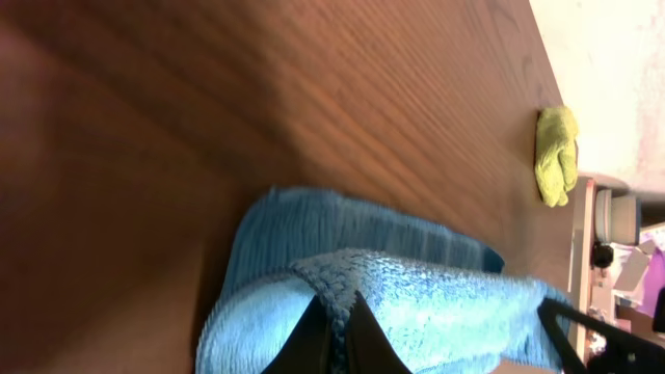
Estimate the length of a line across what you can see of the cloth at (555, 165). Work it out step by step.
True size ≈ 14.9 cm
Edges: (555, 205), (557, 108)
Size in pixels = √((557 − 555)² + (205 − 108)²) = 97 px
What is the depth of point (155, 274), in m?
0.11
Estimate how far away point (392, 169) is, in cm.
21.2
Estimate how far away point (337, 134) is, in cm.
17.2
